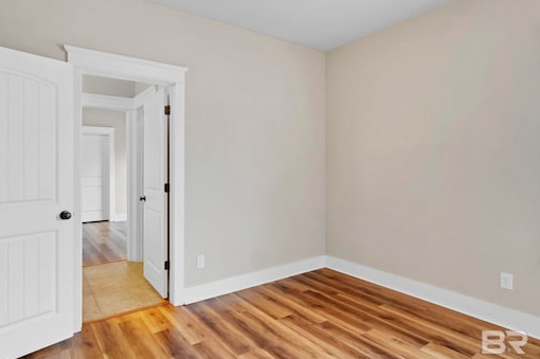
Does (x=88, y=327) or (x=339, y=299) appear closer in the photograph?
(x=88, y=327)

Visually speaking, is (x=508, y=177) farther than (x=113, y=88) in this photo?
No

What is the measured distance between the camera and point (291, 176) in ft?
13.3

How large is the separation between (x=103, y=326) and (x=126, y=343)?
387 mm

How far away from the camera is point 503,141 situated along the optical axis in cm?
281

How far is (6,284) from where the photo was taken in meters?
2.06

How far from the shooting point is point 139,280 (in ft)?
12.4

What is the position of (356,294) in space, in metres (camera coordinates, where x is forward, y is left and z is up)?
(3.45, -0.87, -1.18)

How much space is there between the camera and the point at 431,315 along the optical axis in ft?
9.89

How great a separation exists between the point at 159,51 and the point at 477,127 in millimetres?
2881

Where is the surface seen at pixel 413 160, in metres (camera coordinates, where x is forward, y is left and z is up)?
(3.44, -1.44, 0.20)

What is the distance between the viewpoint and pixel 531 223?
8.82ft

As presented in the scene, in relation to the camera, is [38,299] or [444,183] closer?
[38,299]

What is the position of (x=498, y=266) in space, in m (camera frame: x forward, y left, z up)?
(2.88, -1.88, -0.72)

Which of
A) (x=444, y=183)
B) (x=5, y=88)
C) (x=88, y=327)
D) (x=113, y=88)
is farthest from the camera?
(x=113, y=88)

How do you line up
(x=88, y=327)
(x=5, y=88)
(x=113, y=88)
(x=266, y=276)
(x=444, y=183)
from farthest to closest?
(x=113, y=88), (x=266, y=276), (x=444, y=183), (x=88, y=327), (x=5, y=88)

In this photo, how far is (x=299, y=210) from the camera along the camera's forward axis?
4.13 m

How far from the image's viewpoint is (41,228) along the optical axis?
222 centimetres

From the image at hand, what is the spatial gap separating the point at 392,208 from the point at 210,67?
95.2 inches

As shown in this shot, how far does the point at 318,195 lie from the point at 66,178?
9.58 ft

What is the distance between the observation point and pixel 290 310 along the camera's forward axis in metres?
3.06

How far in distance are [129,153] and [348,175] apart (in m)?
3.07

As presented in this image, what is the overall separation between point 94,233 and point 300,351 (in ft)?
18.5
